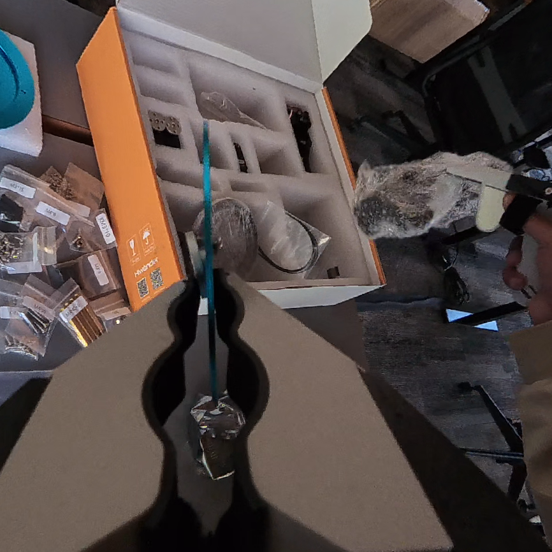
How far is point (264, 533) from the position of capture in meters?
0.068

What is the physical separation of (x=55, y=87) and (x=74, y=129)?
45mm

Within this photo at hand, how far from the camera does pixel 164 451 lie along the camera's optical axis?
0.076 m

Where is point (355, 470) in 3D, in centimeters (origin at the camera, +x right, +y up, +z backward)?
(1.1, -3.0, -7.6)

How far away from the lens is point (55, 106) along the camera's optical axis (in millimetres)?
510

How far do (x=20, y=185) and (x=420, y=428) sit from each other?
44.2 cm

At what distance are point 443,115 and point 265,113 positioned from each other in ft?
6.485

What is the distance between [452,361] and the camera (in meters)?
2.578

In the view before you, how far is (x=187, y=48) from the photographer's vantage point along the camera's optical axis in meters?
0.588

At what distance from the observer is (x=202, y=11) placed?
1.928 ft

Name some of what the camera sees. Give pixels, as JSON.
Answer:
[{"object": "thin teal metal disc", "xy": [206, 219]}]

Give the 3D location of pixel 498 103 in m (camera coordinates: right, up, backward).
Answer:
(0.856, 0.663, -2.247)

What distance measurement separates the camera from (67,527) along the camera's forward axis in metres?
0.062

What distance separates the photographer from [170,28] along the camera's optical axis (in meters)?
0.552
